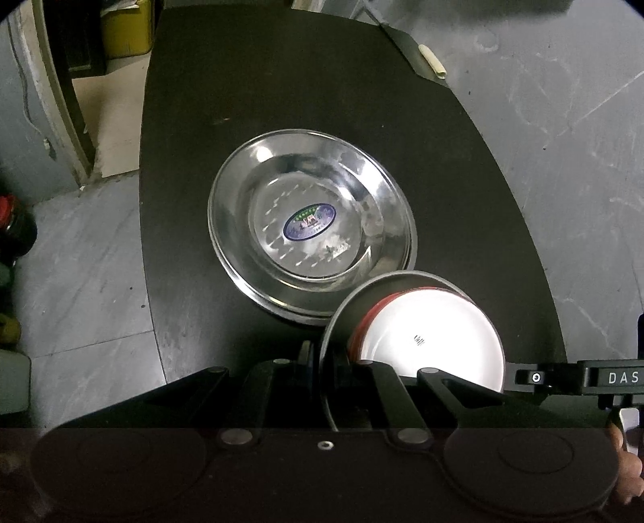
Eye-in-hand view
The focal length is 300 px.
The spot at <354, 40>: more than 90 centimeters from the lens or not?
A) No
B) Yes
A) No
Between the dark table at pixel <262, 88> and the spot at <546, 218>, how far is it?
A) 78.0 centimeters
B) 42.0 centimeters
B) 42.0 centimeters
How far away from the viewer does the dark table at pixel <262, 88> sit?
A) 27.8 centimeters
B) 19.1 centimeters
A) 27.8 centimeters
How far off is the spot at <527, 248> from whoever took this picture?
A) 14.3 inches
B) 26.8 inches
A) 14.3 inches
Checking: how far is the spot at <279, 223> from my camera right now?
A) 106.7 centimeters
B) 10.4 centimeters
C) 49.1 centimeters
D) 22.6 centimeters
D) 22.6 centimeters
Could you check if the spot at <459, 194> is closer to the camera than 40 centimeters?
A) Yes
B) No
A) Yes
